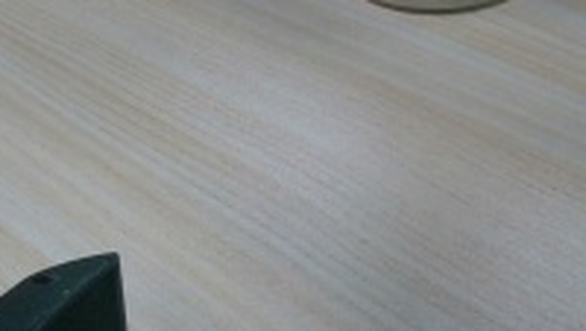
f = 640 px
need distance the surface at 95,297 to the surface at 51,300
6 mm
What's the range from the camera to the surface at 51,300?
69 mm
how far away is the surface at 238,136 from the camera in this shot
155 mm
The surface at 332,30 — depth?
175 mm
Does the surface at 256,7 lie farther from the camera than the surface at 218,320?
Yes
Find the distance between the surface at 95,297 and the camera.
73 mm
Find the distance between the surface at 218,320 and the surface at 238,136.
49 mm
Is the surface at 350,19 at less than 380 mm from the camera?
Yes
